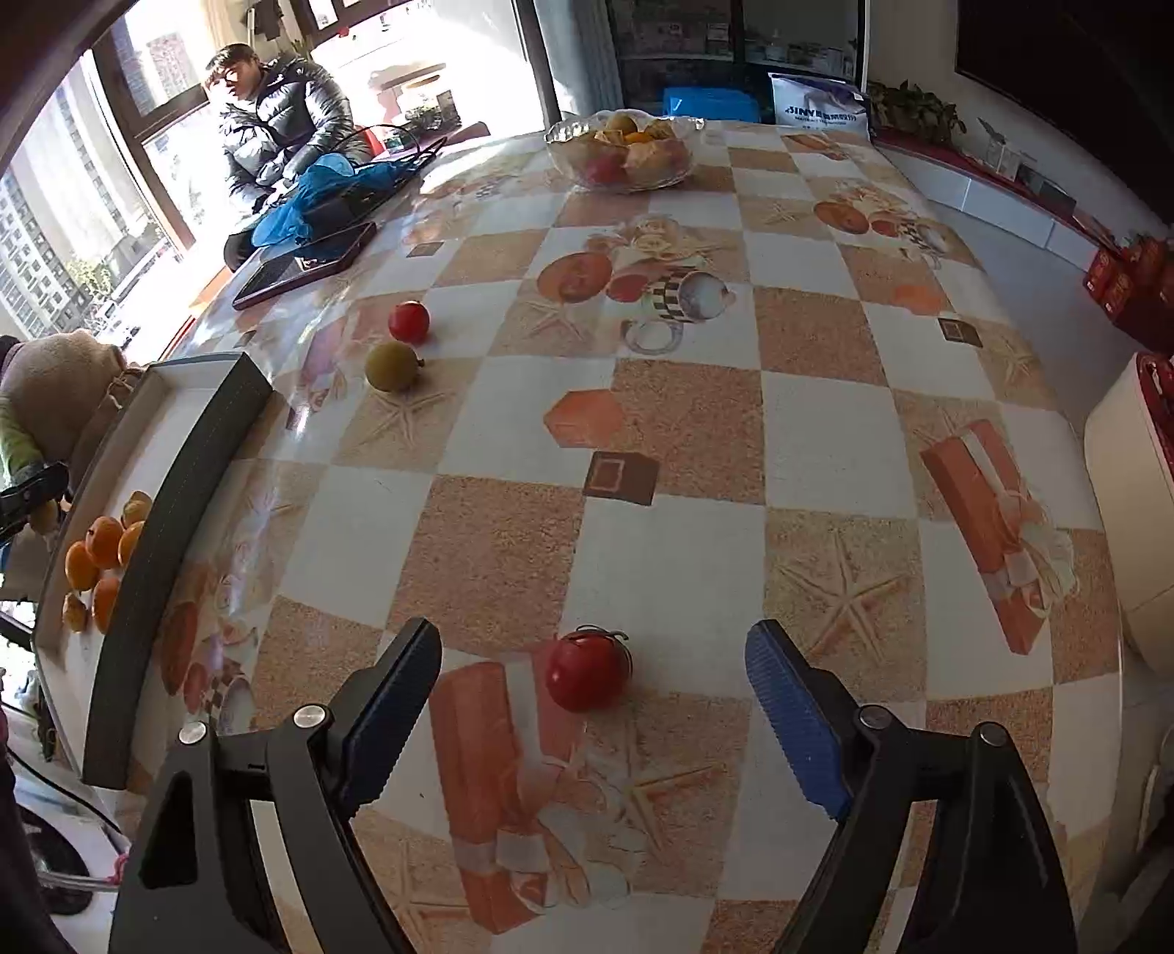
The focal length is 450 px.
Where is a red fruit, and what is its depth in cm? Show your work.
Location: (588, 672)
Opposite edges: (547, 660), (629, 679)
Size in the image = √((629 − 547)² + (679 − 660)²) = 84 px
Actual size ≈ 2.3 cm
Depth = focal length × actual size ÷ size in the image = 450 × 2.3 ÷ 84 = 12.3 cm
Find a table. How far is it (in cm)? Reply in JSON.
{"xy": [808, 412], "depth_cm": 16.6}
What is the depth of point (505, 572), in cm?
15.2
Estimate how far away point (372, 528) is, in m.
0.168
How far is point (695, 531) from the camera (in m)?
0.150
